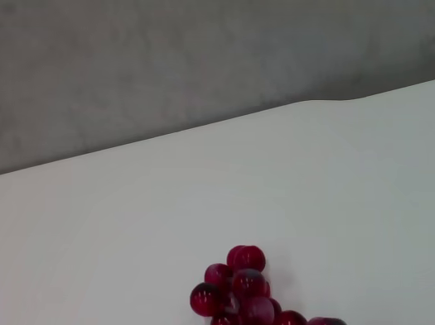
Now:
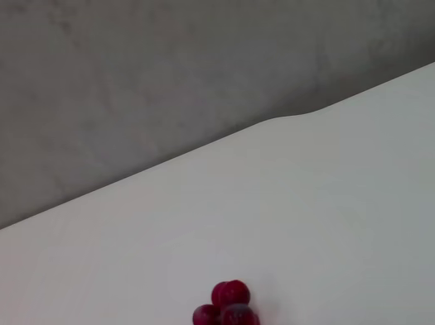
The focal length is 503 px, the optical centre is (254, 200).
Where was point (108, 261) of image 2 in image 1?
[122, 215]
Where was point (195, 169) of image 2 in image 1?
[222, 139]
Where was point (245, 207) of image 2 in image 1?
[270, 182]
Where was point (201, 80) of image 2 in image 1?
[244, 49]
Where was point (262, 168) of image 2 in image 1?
[292, 147]
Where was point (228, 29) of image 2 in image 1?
[281, 0]
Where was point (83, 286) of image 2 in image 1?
[93, 235]
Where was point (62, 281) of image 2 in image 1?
[72, 228]
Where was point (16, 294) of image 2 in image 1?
[23, 234]
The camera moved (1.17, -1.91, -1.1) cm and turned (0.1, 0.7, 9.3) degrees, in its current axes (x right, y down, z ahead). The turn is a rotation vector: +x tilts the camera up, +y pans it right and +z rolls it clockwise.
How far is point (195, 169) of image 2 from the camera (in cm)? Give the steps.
Same point in image 1: (222, 139)
Lens distortion: small
Without the rotation = (222, 139) rotated by (-0.1, -0.7, -9.3) degrees = (206, 146)
Parallax in y = 146 - 169 = -23 px
Pixels from centre = 146 - 200 = -54 px
Depth = (focal length × move down - pixels from centre × move ahead) / parallax = (503 × (-1.91) - (-54) × (-1.1)) / (-23) = (-960.73 - 59.4) / (-23) = -1020.13 / (-23) = 44.4 cm
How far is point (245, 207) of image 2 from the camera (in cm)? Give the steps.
Same point in image 1: (270, 182)
Lens distortion: small
Without the rotation = (270, 182) rotated by (-0.1, -0.7, -9.3) degrees = (261, 181)
Parallax in y = 181 - 207 = -26 px
Pixels from centre = 181 - 200 = -19 px
Depth = (focal length × move down - pixels from centre × move ahead) / parallax = (503 × (-1.91) - (-19) × (-1.1)) / (-26) = (-960.73 - 20.9) / (-26) = -981.63 / (-26) = 37.8 cm
